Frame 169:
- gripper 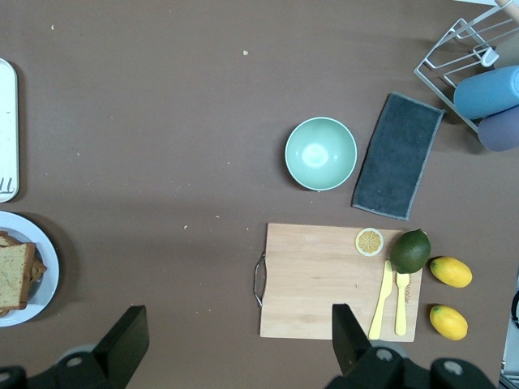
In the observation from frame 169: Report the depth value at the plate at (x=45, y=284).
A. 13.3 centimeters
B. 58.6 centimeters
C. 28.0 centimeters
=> B
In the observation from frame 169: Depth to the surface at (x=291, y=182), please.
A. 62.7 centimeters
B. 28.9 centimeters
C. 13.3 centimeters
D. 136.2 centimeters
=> A
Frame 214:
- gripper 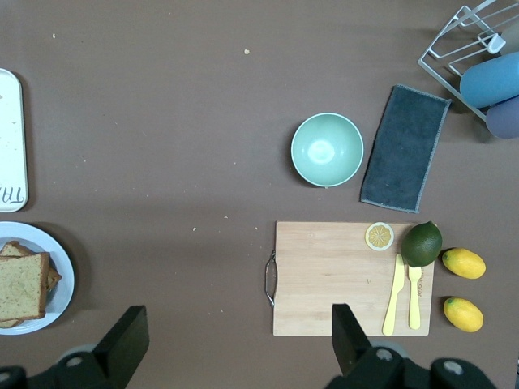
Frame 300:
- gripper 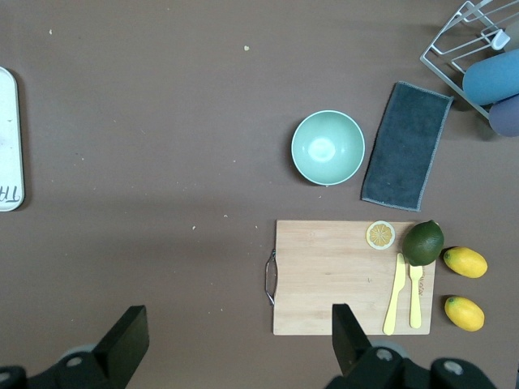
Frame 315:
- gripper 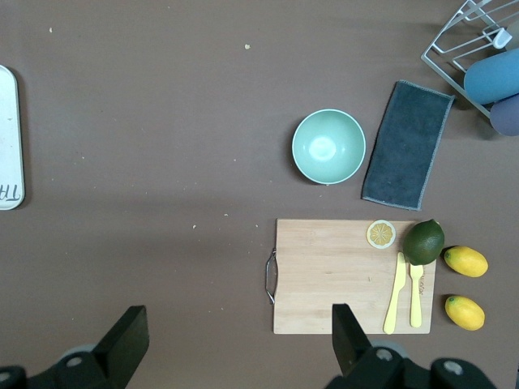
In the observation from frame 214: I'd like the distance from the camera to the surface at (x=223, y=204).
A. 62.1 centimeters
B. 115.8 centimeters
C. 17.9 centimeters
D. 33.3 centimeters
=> A
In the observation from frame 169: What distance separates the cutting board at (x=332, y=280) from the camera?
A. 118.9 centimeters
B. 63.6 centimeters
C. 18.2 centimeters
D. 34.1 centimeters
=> B
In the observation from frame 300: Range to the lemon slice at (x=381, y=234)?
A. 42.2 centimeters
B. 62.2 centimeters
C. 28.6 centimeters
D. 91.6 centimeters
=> B
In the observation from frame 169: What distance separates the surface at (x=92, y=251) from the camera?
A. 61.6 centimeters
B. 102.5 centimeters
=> A
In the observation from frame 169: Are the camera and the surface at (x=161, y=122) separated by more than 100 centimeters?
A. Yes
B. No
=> B
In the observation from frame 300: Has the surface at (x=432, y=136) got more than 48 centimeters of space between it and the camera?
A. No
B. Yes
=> B
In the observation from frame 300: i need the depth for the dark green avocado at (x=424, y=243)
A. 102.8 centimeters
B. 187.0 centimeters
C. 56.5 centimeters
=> C
